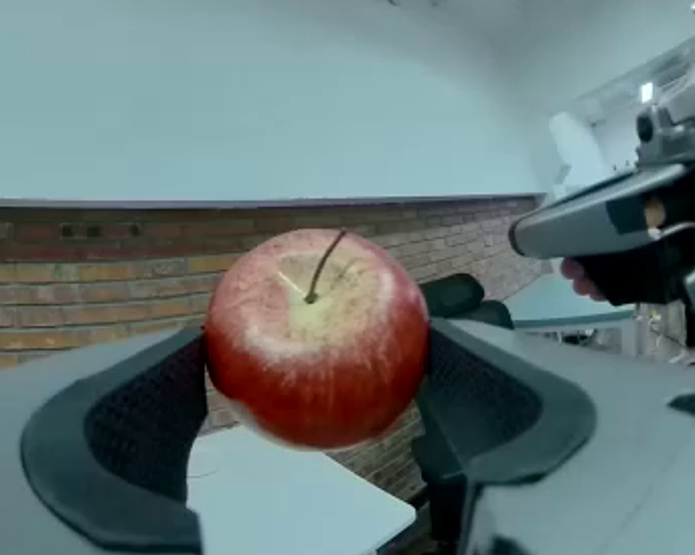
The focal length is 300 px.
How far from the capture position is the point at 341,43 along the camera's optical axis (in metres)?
1.085

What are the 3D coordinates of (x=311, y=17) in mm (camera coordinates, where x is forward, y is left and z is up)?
(995, 143, 1109)

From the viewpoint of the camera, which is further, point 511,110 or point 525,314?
point 511,110

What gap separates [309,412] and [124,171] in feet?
2.672

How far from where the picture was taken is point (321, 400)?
0.260ft

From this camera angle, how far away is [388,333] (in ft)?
0.276

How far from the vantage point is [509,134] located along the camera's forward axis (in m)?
1.990

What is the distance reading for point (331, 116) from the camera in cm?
101.6

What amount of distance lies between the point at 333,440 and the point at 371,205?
124.2 cm

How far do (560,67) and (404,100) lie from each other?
2.062 meters

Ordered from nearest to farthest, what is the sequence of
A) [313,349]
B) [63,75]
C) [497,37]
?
[313,349], [63,75], [497,37]

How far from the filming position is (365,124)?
111.8cm

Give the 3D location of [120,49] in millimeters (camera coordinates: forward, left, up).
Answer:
(570, 658, 613)

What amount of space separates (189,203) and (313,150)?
17.62 inches

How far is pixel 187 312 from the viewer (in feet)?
2.747

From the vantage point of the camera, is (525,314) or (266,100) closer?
(266,100)

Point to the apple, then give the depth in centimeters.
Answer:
[315,337], 7.9 centimeters

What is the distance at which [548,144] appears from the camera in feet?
7.189
